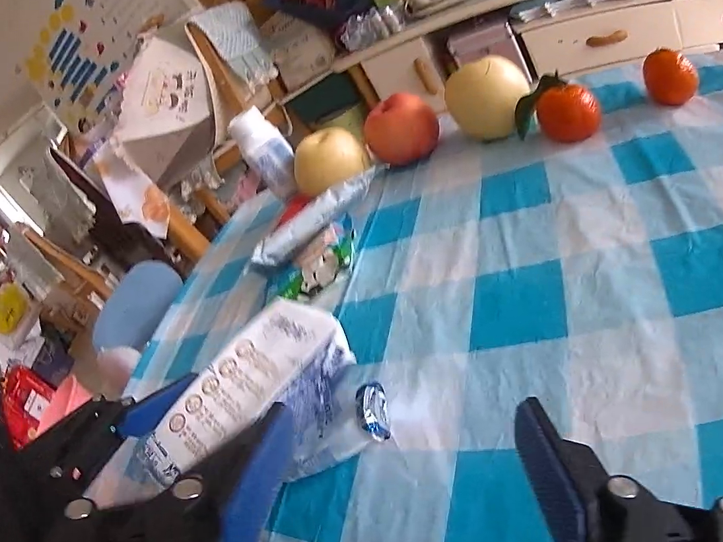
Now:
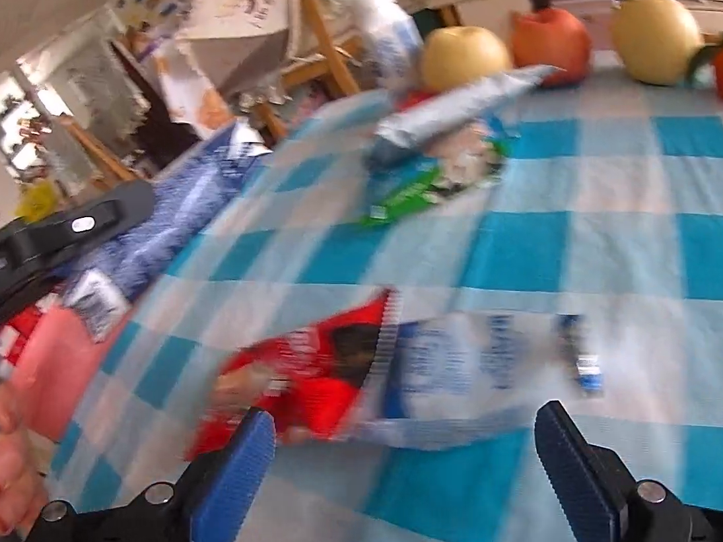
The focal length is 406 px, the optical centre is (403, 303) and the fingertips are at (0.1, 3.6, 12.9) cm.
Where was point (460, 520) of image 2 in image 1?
[320, 527]
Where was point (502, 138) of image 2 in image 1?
[346, 240]
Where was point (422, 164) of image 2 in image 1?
[292, 273]
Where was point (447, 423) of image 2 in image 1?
[294, 462]
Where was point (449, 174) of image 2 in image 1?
[309, 280]
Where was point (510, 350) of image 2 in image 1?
[329, 412]
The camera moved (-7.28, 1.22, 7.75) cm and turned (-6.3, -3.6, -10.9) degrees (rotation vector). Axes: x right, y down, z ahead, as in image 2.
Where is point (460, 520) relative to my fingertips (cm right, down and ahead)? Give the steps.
In image 1: (320, 527)
Lens distortion: too large to triangulate
Estimated depth ≈ 12.7 cm
Right of the camera ≈ 2.0 cm
Down from the camera ≈ 7.6 cm
Offset = (right, down, depth) - fingertips = (2.0, 7.6, 12.7) - (0.1, 3.6, 12.9) = (1.9, 4.0, -0.2) cm
If I closed now, would that point be between the fingertips? no
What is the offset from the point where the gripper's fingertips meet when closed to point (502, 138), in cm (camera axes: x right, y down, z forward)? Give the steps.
In image 1: (346, 240)
Lens distortion: too large to triangulate
Estimated depth ≈ 22.0 cm
Right of the camera ≈ 5.8 cm
Down from the camera ≈ -9.8 cm
Offset = (right, down, depth) - fingertips = (5.8, -9.8, 22.0) - (0.1, 3.6, 12.9) = (5.7, -13.4, 9.1) cm
If I closed now, would that point be between the fingertips? no
